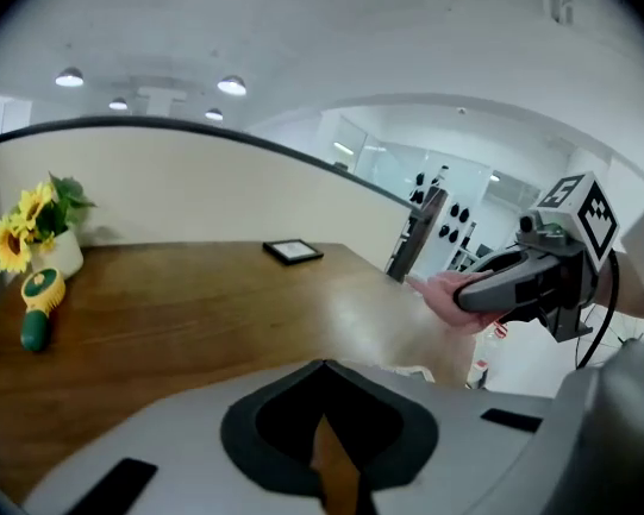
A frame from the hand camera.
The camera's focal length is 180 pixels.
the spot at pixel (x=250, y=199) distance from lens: 46 centimeters.
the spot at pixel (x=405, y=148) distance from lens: 329 centimeters.
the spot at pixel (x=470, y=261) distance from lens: 339 centimeters.
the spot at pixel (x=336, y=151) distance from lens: 356 centimeters.
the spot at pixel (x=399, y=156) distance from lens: 341 centimeters.
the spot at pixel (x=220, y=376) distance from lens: 17 centimeters.
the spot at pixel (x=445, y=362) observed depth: 29 centimeters.
